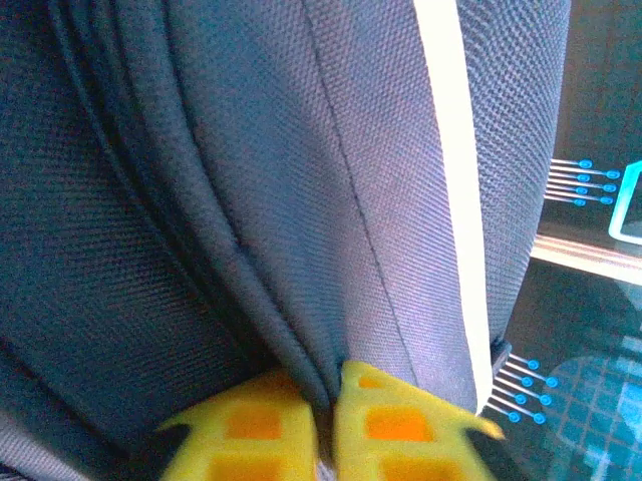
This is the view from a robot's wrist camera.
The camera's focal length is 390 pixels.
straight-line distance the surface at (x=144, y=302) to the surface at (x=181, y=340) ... 0.010 meters
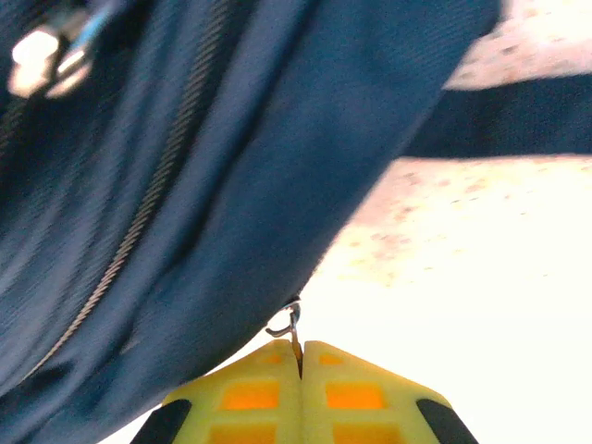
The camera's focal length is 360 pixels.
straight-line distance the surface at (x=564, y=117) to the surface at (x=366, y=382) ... 0.105 meters
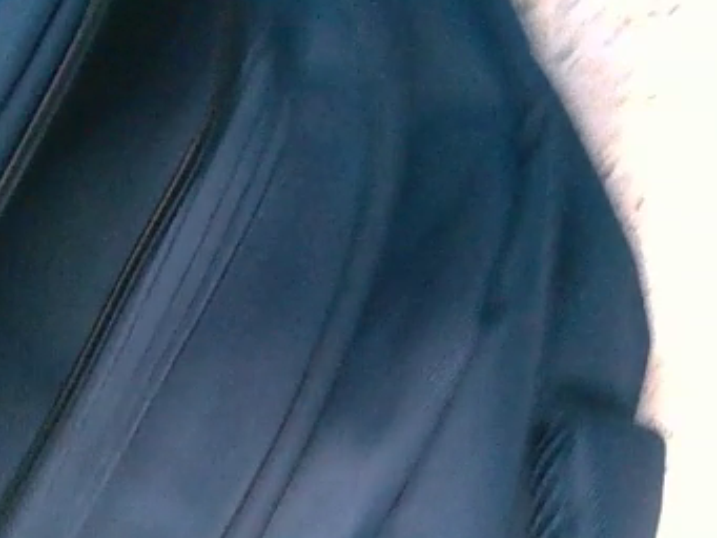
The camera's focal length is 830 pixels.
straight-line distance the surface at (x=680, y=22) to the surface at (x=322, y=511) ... 0.149 meters
